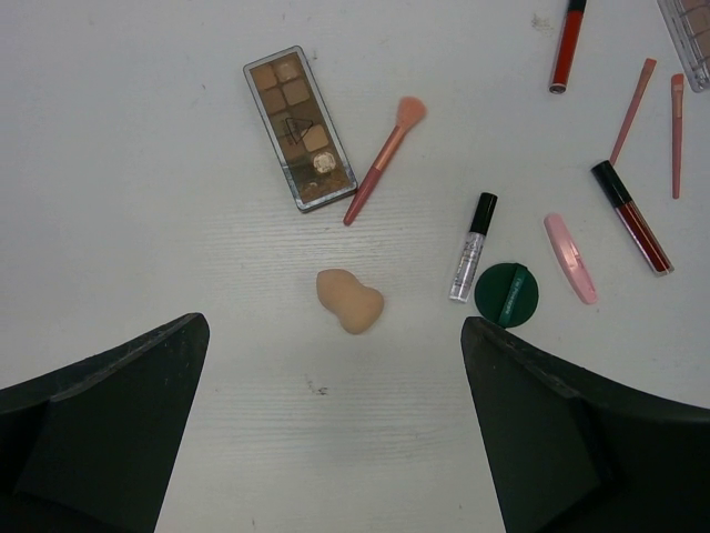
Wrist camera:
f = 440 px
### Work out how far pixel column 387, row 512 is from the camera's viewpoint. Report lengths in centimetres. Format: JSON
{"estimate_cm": 34.0}

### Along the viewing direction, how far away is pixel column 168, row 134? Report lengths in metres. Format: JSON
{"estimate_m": 0.357}

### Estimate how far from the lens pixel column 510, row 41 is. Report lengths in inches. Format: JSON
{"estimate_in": 14.2}

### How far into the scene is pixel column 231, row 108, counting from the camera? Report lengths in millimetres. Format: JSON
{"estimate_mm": 358}

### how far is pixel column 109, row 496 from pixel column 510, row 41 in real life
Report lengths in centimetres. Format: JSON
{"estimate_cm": 40.7}

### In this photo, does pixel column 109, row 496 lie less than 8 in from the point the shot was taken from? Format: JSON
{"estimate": true}

